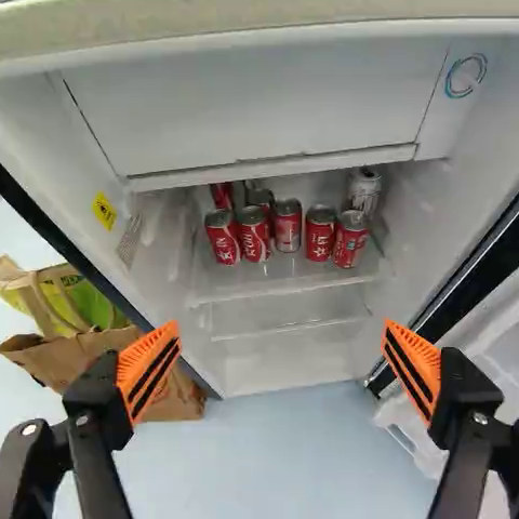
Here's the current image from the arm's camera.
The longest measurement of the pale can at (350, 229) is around 107 millimeters.
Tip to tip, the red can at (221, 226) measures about 110 millimeters.
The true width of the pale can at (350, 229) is 52 millimeters.
